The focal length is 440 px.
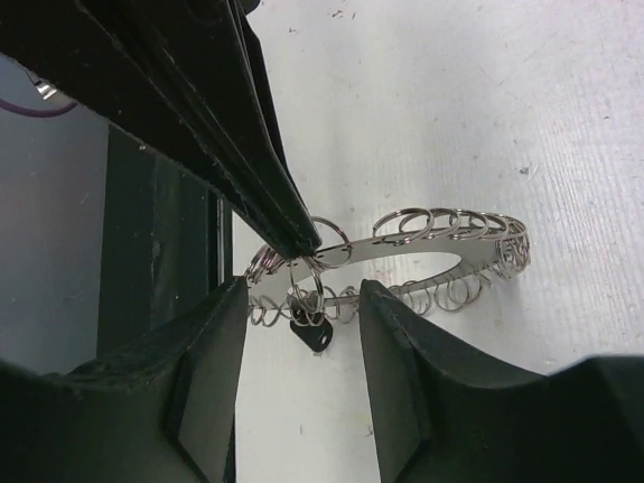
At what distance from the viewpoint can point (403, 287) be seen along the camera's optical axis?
288mm

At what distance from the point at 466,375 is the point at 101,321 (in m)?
0.41

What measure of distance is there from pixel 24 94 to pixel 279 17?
0.39 meters

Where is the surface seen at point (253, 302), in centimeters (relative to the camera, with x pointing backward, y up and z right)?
(-18.2, -2.5, -2.8)

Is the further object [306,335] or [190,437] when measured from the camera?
[306,335]

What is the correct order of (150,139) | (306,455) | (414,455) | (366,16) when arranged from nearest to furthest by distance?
(414,455) → (150,139) → (306,455) → (366,16)

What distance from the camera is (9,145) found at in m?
0.55

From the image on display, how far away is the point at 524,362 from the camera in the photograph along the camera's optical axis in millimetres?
252

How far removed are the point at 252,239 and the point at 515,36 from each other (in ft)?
0.77

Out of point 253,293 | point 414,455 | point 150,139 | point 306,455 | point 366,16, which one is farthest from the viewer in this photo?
point 366,16

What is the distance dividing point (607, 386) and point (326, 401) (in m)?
0.28

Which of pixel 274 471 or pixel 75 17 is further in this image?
pixel 274 471

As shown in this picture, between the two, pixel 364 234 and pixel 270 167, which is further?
pixel 364 234

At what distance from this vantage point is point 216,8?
0.300 feet

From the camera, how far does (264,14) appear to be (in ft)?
1.29

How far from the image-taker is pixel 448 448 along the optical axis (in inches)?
2.37

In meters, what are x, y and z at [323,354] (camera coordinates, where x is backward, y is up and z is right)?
(-0.307, -0.078, 0.001)

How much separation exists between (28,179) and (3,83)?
0.588 ft

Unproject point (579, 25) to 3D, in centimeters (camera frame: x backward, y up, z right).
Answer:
(-27.2, 13.4, 16.0)

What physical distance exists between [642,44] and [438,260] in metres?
0.17

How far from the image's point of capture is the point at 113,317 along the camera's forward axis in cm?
40.4

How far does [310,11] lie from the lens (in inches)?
14.55

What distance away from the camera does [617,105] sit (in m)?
0.26
